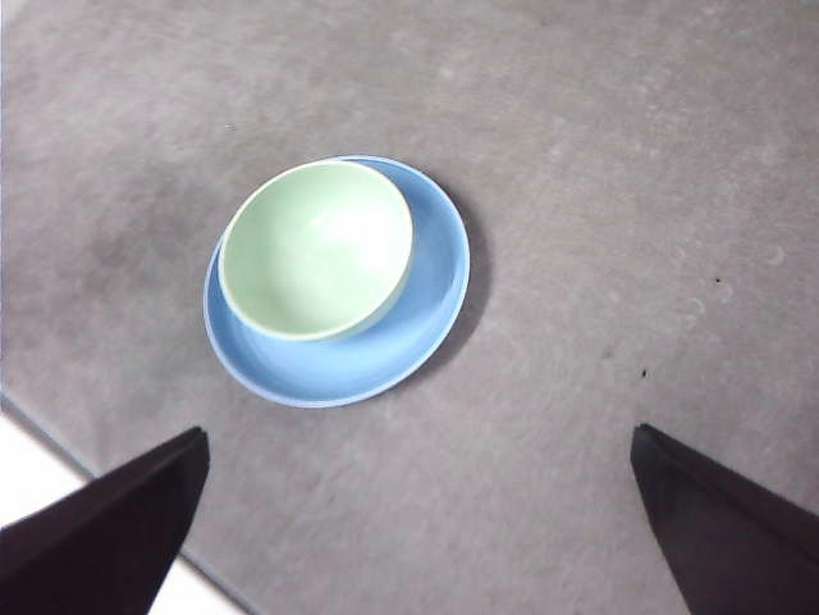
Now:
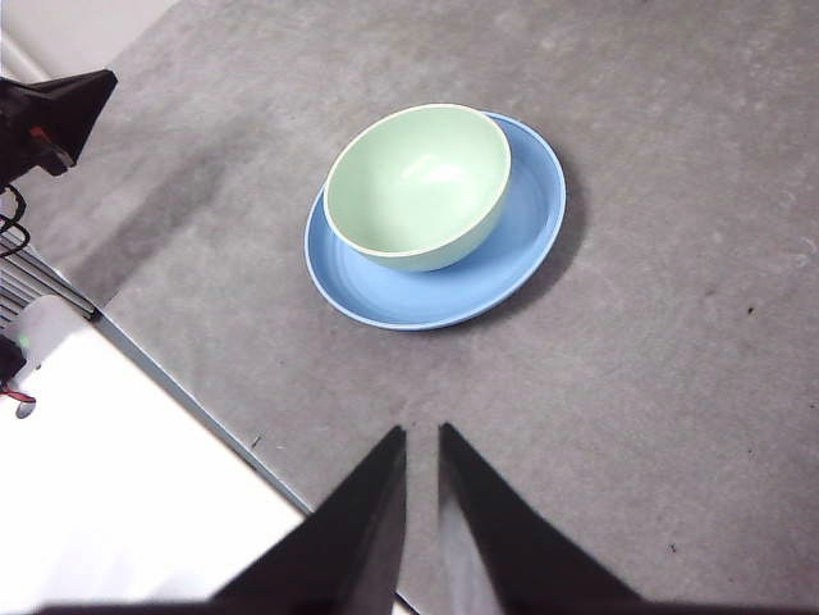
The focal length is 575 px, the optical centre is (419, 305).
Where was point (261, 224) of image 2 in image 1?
[156, 276]
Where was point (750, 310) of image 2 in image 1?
[644, 373]
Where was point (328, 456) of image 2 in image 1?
[246, 539]
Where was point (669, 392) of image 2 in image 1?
[572, 459]
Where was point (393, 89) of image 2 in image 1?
[290, 117]
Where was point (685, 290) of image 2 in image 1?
[585, 352]
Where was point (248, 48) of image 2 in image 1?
[125, 58]
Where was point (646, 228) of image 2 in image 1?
[549, 286]
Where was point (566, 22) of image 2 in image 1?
[466, 46]
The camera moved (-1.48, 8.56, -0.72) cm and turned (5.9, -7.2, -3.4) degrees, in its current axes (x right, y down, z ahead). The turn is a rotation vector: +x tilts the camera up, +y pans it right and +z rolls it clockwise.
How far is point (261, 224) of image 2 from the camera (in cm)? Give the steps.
Same point in image 1: (156, 276)
Lens distortion: small
Corrected for the turn = (156, 276) rotated by (-5.9, 7.2, 3.4) degrees = (240, 323)
Shift in y = 323 − 224 = 99 px
Pixels from centre = 323 − 305 = 18 px
Depth = (focal length × move down − pixels from centre × move ahead) / shift = (575 × 8.56 − 18 × (-0.72)) / 99 = (4922 − (-12.96)) / 99 = 4934.96 / 99 = 49.8 cm
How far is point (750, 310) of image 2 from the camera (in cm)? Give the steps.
Same point in image 1: (644, 373)
Lens distortion: small
Corrected for the turn = (644, 373) rotated by (-5.9, 7.2, 3.4) degrees = (731, 457)
Shift in y = 457 − 310 = 147 px
Pixels from centre = 457 − 305 = 152 px
Depth = (focal length × move down − pixels from centre × move ahead) / shift = (575 × 8.56 − 152 × (-0.72)) / 147 = (4922 − (-109.44)) / 147 = 5031.44 / 147 = 34.2 cm
